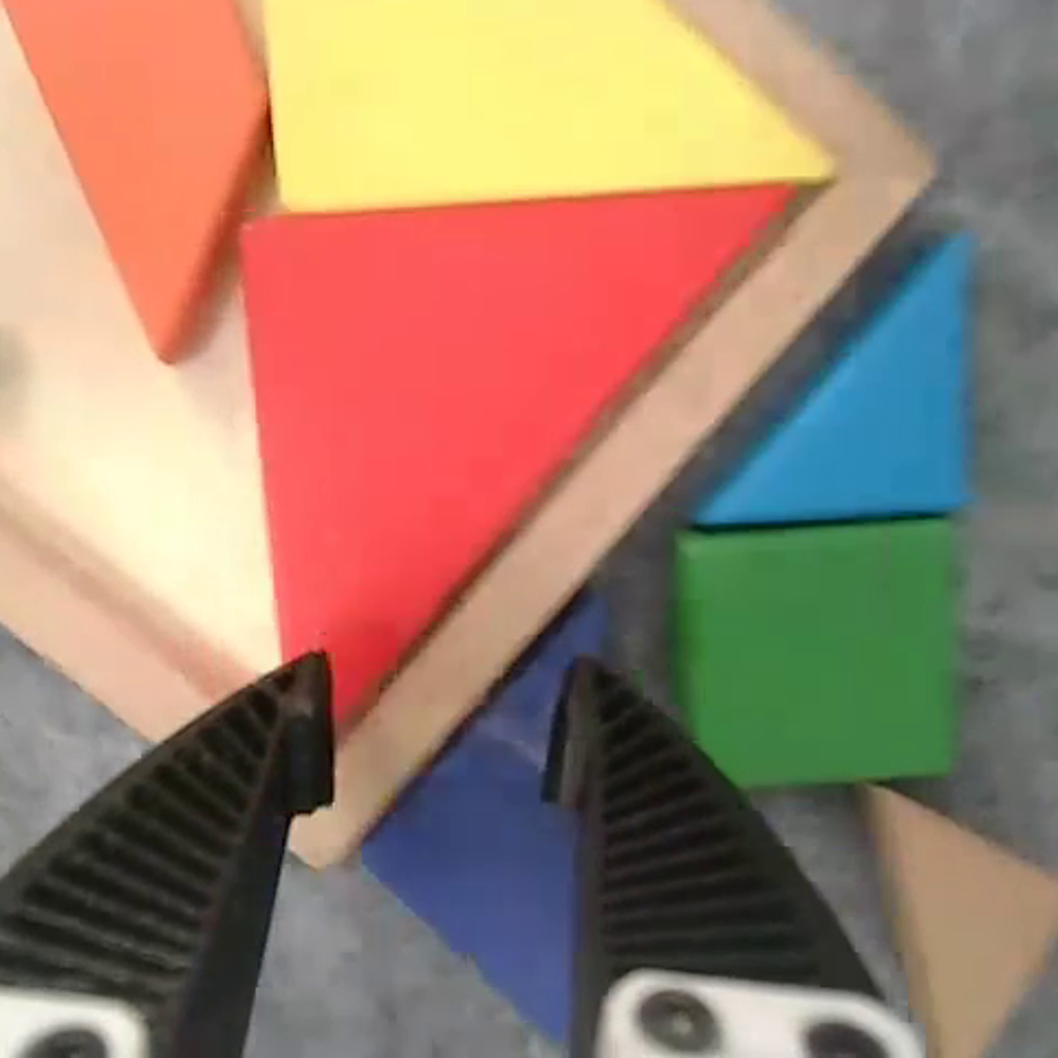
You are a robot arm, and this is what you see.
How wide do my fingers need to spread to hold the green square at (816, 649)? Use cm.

3.6 centimetres

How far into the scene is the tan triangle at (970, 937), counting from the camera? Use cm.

14.2 centimetres

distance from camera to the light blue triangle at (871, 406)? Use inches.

5.2 inches

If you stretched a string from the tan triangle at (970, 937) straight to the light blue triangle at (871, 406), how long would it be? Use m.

0.078 metres

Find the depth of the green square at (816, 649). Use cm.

13.5 centimetres

